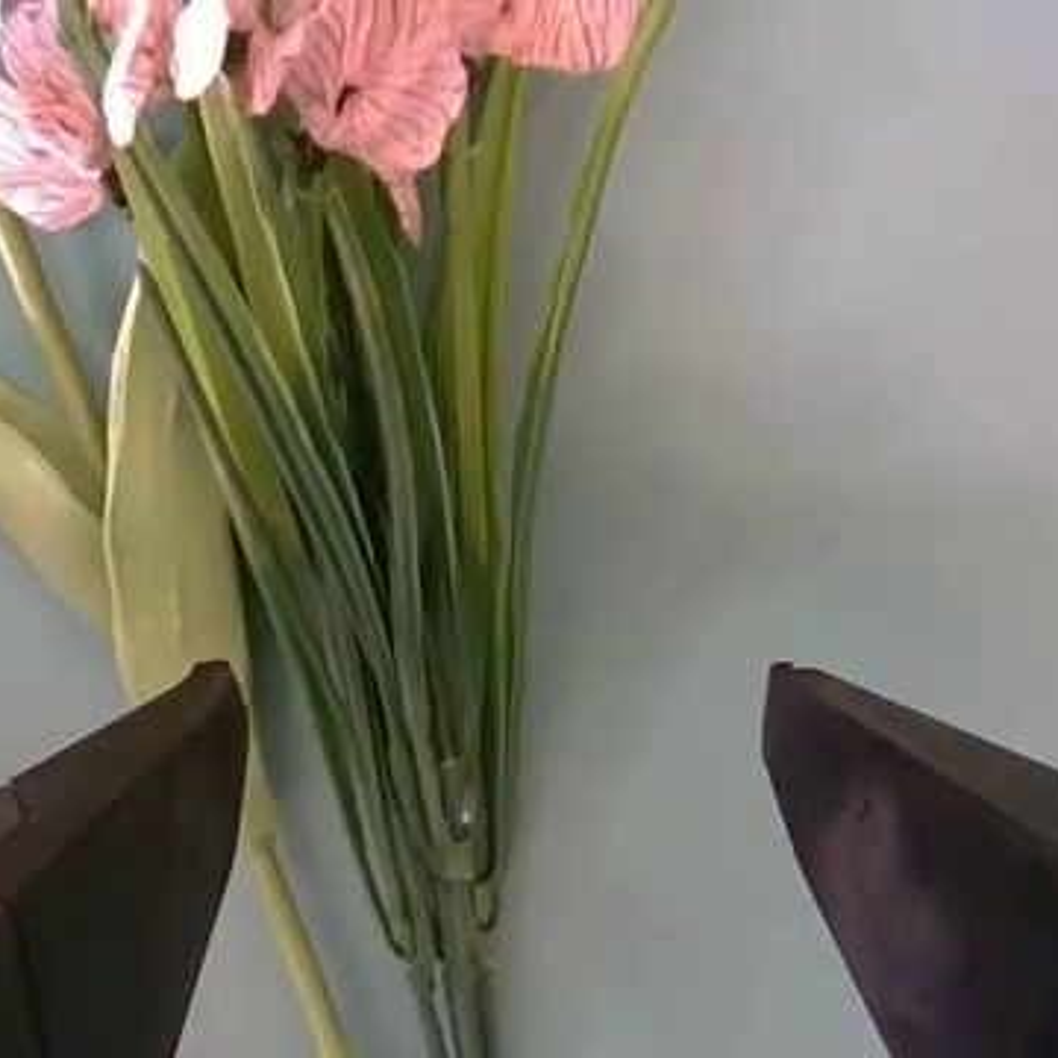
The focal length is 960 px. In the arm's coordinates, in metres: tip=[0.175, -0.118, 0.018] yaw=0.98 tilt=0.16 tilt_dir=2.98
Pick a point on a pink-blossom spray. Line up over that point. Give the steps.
Pink-blossom spray: pixel (362, 501)
Going straight down, the gripper lands at: (511, 650)
Gap right in the image ≈ -0.019 m
Gap up in the image ≈ 0.021 m
Image right, in the arm's axes = (cos(yaw), sin(yaw)) = (cos(0.98), sin(0.98)) = (0.557, 0.830)
Image up, in the arm's axes = (-sin(yaw), cos(yaw)) = (-0.830, 0.557)
Move = gap right × image right + gap up × image up = -0.019 × (0.557, 0.830) + 0.021 × (-0.830, 0.557) = (-0.028, -0.004) m
New position = tip + move = (0.175, -0.118) + (-0.028, -0.004) = (0.147, -0.122) m
Length of the move = √((-0.028)² + (-0.004)²) = 0.028 m
Lined up already (within 0.02 m)? 0.028 ≥ 0.02, so no
